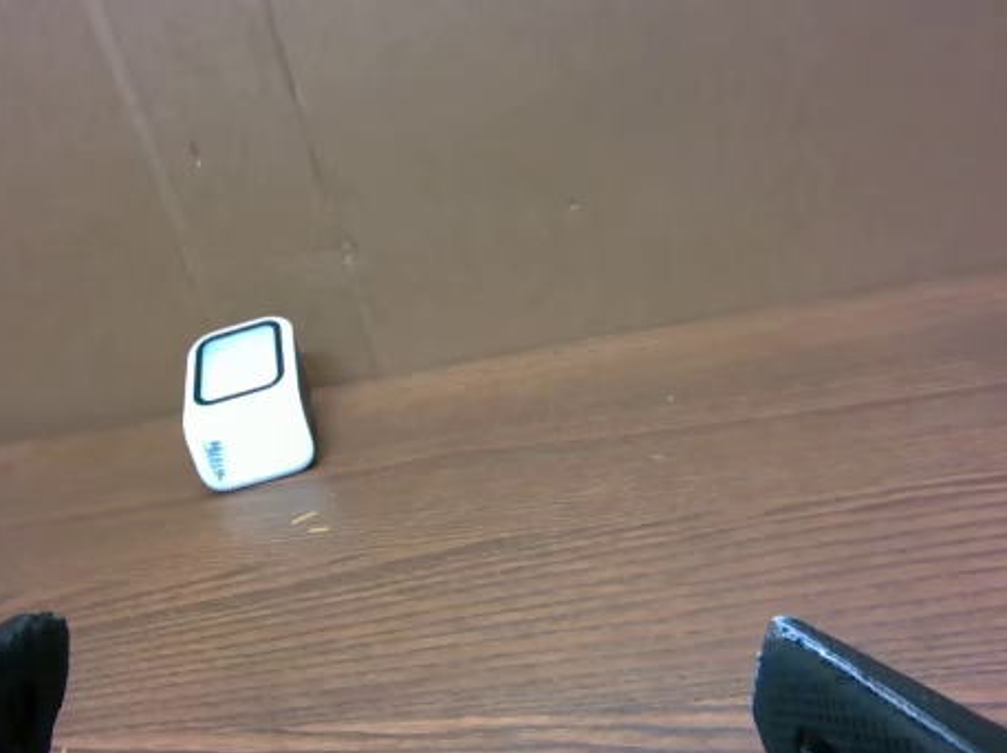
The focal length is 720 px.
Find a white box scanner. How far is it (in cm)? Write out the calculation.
Pixel: (247, 419)
Opposite edges: (183, 420), (307, 388)
Apparent span = √((307 - 183)² + (420 - 388)²) = 128 px
True span ≈ 9.5 cm
Distance from the camera = focal length · true span / apparent span = 720 · 9.5 / 128 = 53.4 cm
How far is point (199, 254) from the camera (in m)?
0.648
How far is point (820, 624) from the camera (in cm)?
30.4
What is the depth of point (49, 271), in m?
0.683
